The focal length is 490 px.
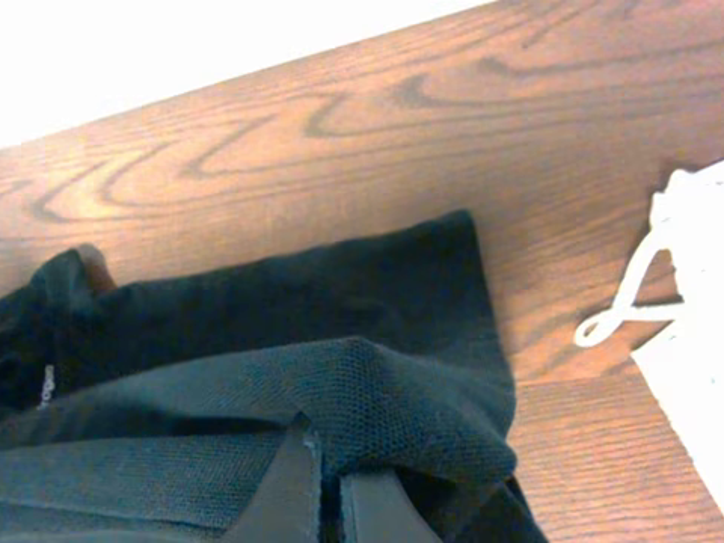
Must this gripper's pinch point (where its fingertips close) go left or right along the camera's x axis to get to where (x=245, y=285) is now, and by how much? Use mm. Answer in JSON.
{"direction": "left", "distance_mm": 98}

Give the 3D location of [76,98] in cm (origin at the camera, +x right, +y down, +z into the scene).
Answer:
(-31.8, -19.2, 51.9)

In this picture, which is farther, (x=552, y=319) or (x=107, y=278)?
(x=107, y=278)

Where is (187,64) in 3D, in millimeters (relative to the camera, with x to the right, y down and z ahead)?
(-181, -215, 492)

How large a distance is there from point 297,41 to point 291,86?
0.143 feet

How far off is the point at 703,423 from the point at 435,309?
180 mm

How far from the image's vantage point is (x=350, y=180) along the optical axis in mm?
440

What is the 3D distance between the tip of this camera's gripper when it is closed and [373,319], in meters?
0.295

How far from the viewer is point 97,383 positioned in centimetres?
43.3

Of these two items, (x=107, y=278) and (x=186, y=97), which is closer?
(x=107, y=278)

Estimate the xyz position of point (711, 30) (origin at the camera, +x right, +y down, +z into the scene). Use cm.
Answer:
(27.5, -19.0, 40.1)

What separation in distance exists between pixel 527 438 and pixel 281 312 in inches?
8.29

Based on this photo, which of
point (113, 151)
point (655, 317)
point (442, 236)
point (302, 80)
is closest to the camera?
point (655, 317)

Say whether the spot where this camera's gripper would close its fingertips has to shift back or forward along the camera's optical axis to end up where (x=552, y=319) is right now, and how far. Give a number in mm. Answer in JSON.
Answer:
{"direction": "forward", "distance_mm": 268}

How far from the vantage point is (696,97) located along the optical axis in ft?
1.271

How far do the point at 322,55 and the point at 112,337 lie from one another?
1.136 ft

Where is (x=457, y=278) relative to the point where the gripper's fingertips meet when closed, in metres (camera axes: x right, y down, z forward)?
(0.080, -0.029, 0.293)

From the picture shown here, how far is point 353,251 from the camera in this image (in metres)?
0.417

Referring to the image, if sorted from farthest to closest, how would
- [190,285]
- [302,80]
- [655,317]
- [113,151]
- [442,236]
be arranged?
[113,151] > [302,80] > [190,285] > [442,236] > [655,317]

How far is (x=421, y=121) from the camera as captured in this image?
0.441m

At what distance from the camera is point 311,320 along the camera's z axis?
1.323 ft

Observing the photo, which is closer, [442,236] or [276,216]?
[442,236]

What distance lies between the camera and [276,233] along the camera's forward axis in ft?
1.450

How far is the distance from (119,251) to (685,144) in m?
0.503

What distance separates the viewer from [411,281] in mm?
396

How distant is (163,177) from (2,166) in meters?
0.246

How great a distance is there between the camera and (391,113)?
1.479 feet
